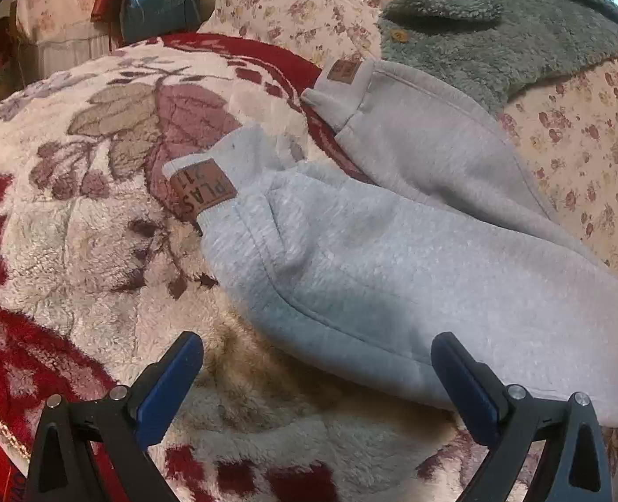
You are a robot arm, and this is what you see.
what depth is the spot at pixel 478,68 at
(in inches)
approx. 10 inches
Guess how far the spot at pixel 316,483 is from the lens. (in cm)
approx. 9 centimeters
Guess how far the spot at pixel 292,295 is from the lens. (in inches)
approx. 6 inches
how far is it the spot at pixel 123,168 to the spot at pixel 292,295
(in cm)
approx. 14 centimeters
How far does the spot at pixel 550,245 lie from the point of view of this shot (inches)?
approx. 8 inches
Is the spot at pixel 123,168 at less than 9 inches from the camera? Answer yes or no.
yes
